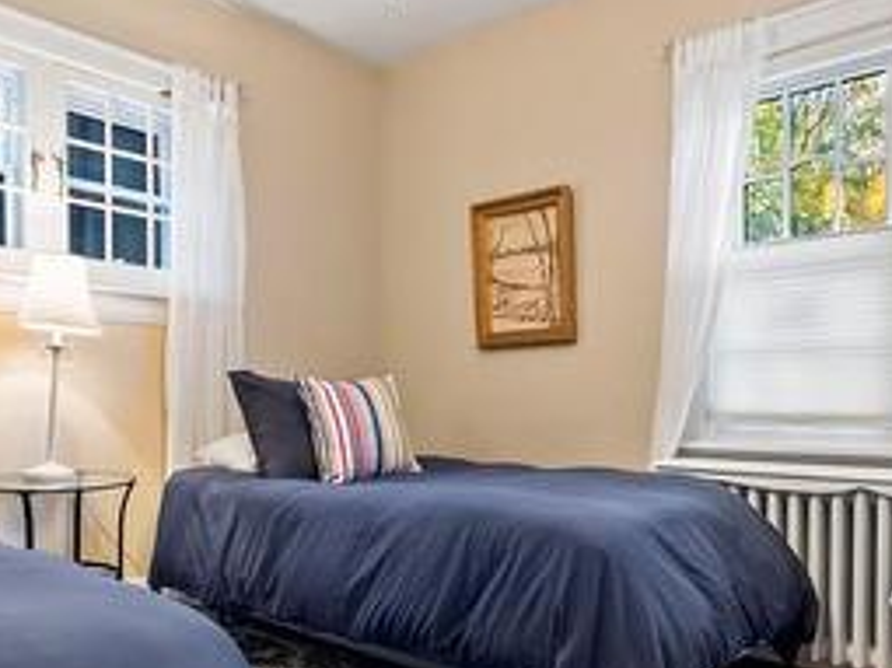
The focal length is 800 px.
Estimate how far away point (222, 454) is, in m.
2.96
